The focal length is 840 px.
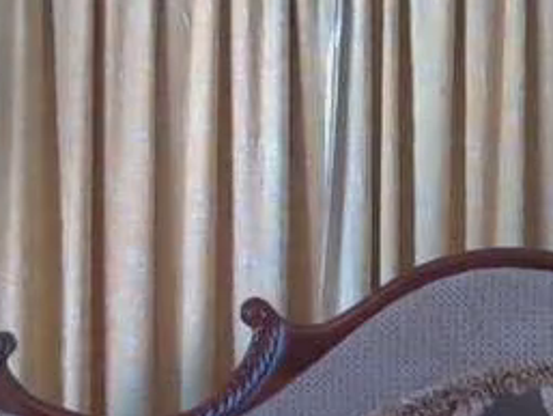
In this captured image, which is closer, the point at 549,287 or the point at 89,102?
the point at 549,287

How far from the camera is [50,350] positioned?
229.4cm

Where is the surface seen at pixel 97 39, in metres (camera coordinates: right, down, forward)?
(-0.487, -0.450, 2.360)

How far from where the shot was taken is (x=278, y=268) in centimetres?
224.9

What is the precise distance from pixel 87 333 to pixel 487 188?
1.16m

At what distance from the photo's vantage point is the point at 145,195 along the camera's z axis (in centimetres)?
230.7

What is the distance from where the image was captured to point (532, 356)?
160.6 cm

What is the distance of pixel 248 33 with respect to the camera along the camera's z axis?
233.2cm

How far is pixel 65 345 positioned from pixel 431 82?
122.1cm

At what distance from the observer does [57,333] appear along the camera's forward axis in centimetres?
230.2

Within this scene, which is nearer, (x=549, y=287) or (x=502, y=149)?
(x=549, y=287)

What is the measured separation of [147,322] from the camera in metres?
2.27

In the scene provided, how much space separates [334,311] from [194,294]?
38.2 cm

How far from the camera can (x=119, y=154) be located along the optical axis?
2.33 meters

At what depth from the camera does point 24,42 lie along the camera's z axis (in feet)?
7.79

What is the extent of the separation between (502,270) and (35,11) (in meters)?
1.46

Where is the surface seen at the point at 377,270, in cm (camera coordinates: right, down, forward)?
(27.0, 17.1, 226.6)

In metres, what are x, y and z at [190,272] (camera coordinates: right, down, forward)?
(-0.234, 0.178, 2.288)

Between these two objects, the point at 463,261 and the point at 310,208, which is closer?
the point at 463,261

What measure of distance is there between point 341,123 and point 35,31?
876 millimetres

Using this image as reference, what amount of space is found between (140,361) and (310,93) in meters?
0.85
